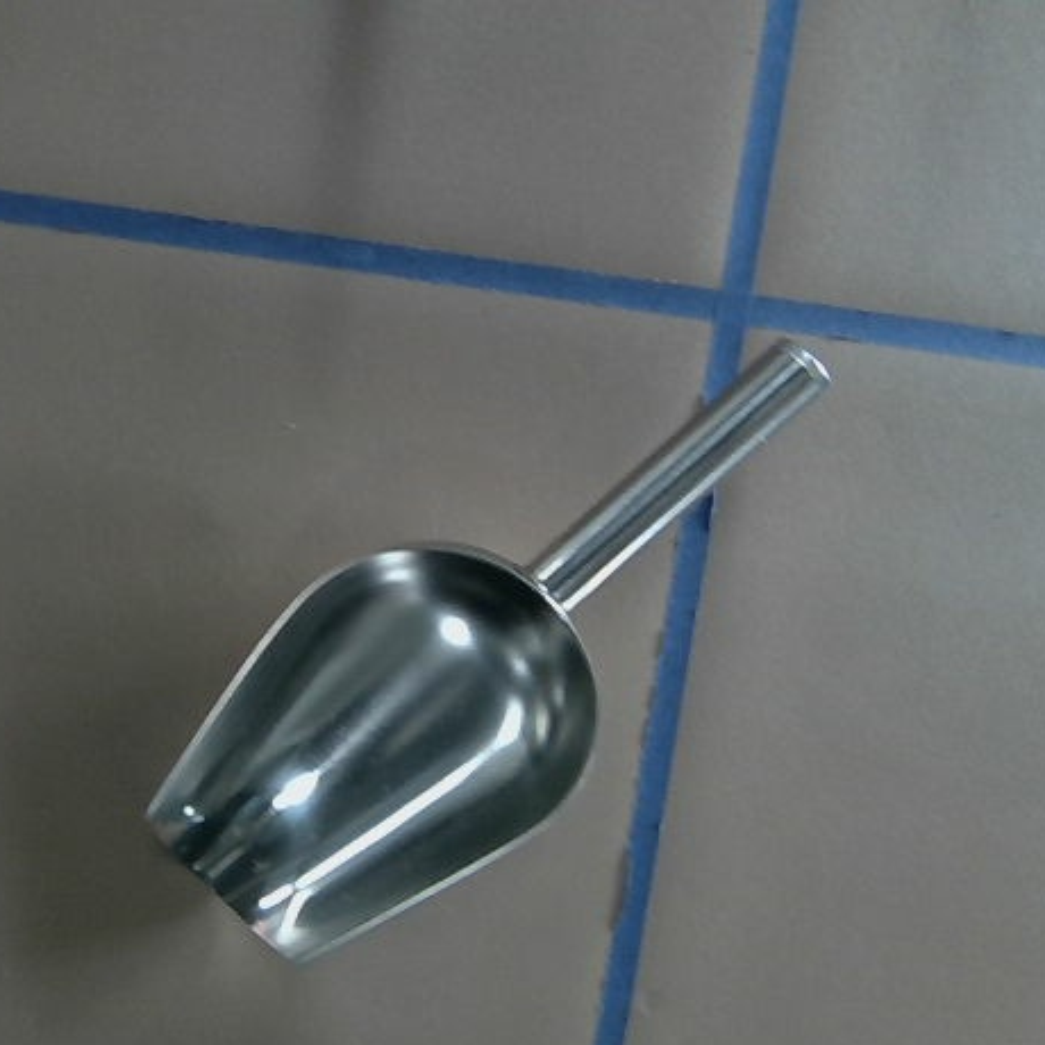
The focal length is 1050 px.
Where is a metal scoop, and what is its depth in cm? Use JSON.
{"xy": [405, 725], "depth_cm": 31.4}
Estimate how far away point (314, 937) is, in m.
0.335
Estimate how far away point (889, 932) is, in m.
0.353
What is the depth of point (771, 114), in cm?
33.3
